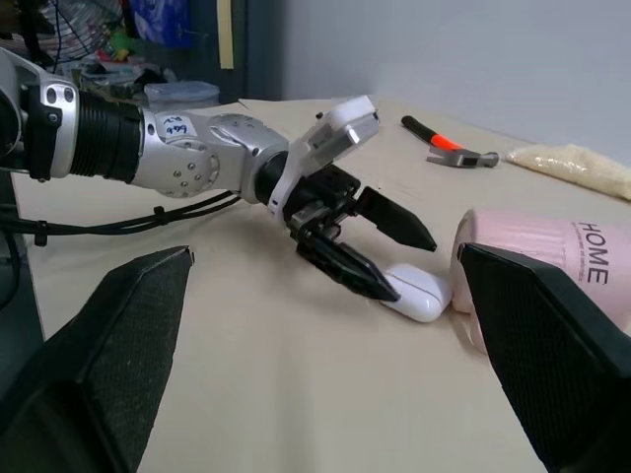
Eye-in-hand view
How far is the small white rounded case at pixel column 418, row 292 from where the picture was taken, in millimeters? 275 mm
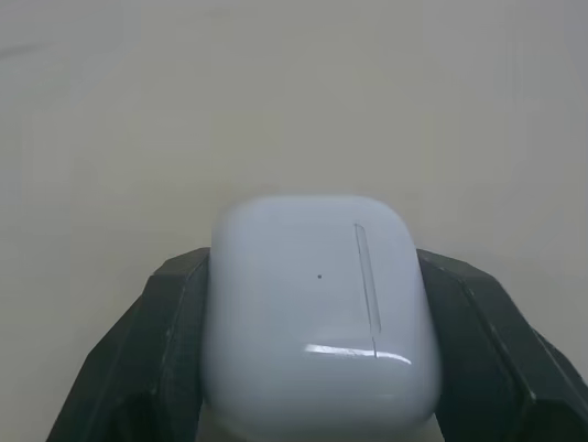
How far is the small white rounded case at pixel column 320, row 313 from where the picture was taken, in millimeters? 76 mm
